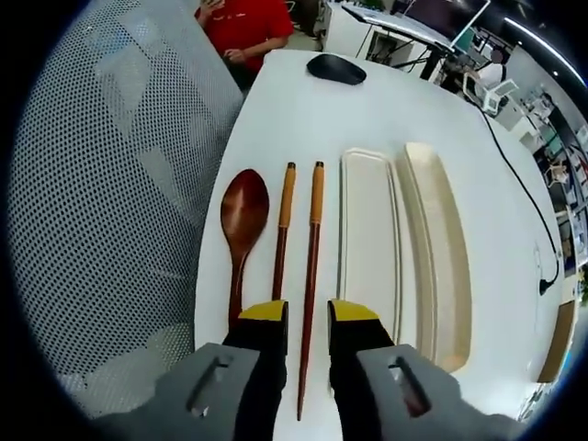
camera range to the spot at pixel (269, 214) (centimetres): 16.2
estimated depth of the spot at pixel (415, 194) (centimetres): 17.1
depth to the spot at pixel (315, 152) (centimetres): 19.3
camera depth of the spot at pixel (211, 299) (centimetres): 13.0
